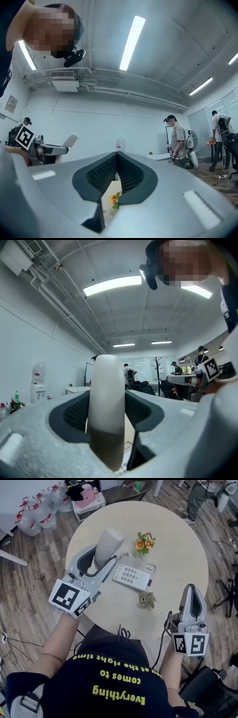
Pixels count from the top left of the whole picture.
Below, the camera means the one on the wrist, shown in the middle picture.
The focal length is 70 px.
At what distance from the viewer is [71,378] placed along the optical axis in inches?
85.71

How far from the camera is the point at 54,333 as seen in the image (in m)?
1.468

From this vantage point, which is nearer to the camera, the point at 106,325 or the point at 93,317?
the point at 93,317

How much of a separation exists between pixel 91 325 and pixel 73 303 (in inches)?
49.63

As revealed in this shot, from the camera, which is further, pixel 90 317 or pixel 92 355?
pixel 92 355

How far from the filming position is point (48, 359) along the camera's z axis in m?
1.299

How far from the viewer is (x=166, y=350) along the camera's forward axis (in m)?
4.832

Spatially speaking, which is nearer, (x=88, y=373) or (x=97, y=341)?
(x=88, y=373)

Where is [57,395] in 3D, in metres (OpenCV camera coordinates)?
(-1.774, 1.094, 1.445)

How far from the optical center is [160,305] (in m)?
2.391

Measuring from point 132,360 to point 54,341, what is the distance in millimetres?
4528

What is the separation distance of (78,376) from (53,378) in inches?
46.31

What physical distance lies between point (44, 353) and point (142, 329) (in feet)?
15.480

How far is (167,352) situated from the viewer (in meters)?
4.782

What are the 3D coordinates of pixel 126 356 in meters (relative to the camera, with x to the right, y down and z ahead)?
(0.559, -0.220, 5.124)

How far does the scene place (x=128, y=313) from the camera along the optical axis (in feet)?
9.076

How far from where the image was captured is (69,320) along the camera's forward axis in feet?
5.247
